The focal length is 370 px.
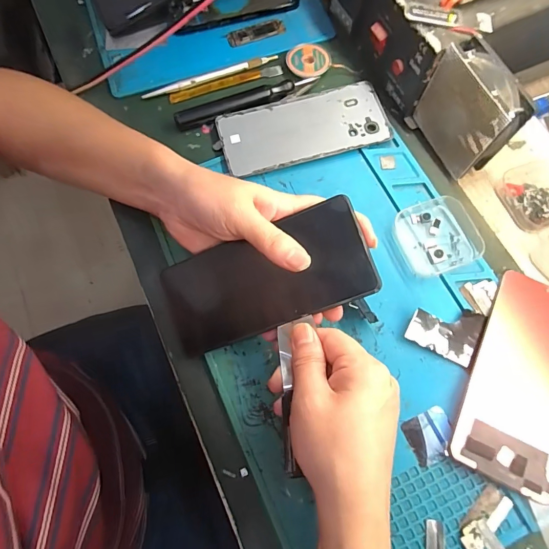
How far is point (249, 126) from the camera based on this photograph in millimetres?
373

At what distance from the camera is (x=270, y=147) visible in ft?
1.193

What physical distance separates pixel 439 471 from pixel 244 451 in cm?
14.5

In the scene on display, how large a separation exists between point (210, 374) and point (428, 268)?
204mm

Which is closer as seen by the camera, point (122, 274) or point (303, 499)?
point (303, 499)

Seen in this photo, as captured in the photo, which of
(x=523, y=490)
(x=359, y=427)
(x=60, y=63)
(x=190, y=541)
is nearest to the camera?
(x=359, y=427)

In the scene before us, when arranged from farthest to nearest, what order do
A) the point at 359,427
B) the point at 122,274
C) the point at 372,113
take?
the point at 122,274
the point at 372,113
the point at 359,427

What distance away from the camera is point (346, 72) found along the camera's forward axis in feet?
1.291

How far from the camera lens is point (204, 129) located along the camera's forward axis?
381 millimetres

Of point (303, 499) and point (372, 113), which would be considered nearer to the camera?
point (303, 499)

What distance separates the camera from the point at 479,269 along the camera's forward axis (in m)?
0.320

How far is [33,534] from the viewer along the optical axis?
0.990 ft

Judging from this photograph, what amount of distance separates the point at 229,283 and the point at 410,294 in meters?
0.154

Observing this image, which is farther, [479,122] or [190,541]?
[190,541]

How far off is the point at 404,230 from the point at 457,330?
0.311 ft

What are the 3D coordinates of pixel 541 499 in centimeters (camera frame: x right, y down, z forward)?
(18.4, 15.4, 25.7)

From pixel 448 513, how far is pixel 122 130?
388mm

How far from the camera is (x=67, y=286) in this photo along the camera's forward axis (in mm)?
1143

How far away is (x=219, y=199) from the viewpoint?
26.2cm

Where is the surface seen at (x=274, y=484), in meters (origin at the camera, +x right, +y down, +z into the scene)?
(0.000, 0.153, 0.274)

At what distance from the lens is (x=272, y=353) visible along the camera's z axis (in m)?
0.306

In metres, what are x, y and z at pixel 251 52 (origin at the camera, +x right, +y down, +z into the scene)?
(-0.025, -0.241, 0.407)

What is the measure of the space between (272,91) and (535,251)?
292 mm
